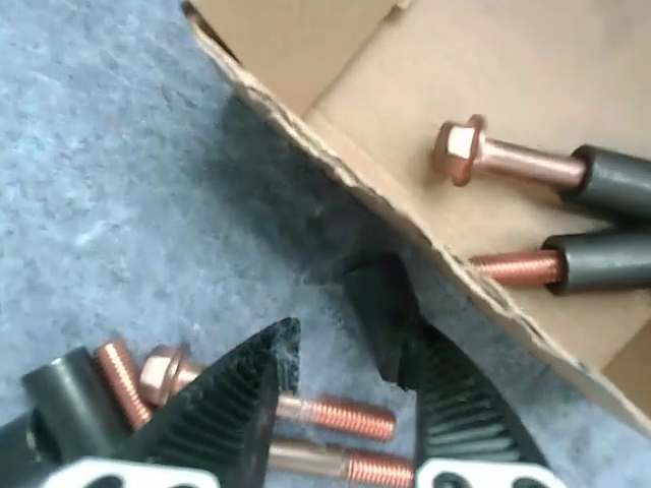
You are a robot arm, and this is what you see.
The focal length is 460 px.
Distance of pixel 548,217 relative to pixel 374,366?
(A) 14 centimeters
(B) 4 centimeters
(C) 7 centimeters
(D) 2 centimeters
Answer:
(C) 7 centimeters
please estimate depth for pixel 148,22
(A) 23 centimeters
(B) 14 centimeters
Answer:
(B) 14 centimeters
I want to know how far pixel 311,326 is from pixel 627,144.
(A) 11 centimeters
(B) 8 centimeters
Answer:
(A) 11 centimeters
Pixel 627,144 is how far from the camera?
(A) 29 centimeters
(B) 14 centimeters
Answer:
(B) 14 centimeters
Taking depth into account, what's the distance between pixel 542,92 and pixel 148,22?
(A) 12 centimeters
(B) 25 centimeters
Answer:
(A) 12 centimeters
